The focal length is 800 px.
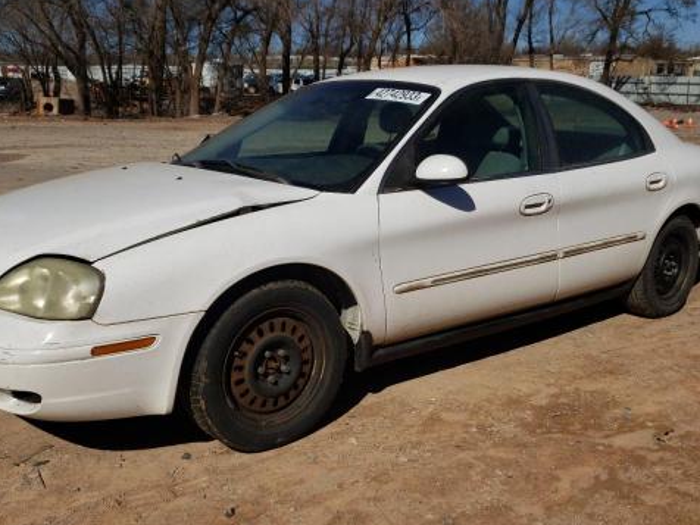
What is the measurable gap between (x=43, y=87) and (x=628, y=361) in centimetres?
4055

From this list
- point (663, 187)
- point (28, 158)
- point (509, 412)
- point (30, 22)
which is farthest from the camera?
point (30, 22)

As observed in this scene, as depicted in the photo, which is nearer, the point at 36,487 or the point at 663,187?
the point at 36,487

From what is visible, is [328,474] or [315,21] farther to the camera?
[315,21]

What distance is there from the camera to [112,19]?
3632 cm

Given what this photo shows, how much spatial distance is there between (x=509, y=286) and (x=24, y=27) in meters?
36.8

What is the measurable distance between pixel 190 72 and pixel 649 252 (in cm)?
3407

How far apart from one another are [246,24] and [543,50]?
26897 mm

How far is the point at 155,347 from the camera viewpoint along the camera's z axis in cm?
300

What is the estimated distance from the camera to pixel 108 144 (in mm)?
18935

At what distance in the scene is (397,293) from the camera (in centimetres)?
364

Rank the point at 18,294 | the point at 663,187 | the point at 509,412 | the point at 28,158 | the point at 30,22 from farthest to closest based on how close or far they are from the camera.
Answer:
the point at 30,22
the point at 28,158
the point at 663,187
the point at 509,412
the point at 18,294

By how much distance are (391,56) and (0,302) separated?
5101cm

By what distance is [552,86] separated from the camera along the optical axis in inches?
177

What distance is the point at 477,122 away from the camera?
4123mm

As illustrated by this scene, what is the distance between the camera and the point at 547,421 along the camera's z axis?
12.3 ft

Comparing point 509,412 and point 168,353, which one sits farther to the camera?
point 509,412

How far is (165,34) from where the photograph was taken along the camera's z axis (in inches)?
1397

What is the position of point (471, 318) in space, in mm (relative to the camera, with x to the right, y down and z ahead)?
(603, 278, 4000)

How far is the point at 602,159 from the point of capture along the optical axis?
4573mm

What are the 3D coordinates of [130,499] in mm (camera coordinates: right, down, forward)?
(-838, 903, 3020)

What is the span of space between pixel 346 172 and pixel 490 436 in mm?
1354

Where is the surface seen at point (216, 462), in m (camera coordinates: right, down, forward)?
(-0.55, 0.83, 3.30)
